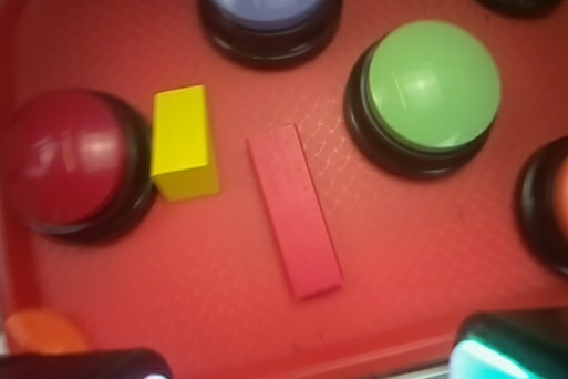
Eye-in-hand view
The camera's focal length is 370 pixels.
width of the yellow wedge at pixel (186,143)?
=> About 3.2 cm.
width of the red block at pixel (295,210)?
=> About 2.8 cm.
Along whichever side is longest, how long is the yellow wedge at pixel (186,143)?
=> close to 6.4 cm
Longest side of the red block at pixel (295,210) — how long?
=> Approximately 9.4 cm.
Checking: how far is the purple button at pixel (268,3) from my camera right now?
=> 19.4 cm, roughly.
